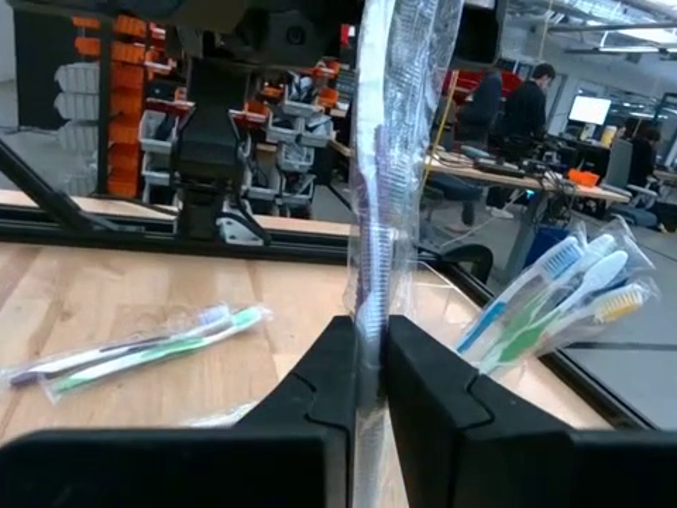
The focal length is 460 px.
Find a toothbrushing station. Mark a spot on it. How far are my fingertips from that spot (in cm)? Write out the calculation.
Where the fingertips would meet: at (367, 334), depth ≈ 10.9 cm
Toothbrushing station: at (559, 304), depth ≈ 31.1 cm
Forward = object depth - fingertip depth = 31.1 - 10.9 = 20.2 cm
Right of the fingertips ≈ 15.1 cm
Down from the fingertips ≈ 1.4 cm
Distance = √(forward² + right² + down²) = √(20.2² + 15.1² + 1.4²) = 25.3 cm
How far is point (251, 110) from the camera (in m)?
2.111
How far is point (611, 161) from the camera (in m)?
3.654
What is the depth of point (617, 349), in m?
2.516
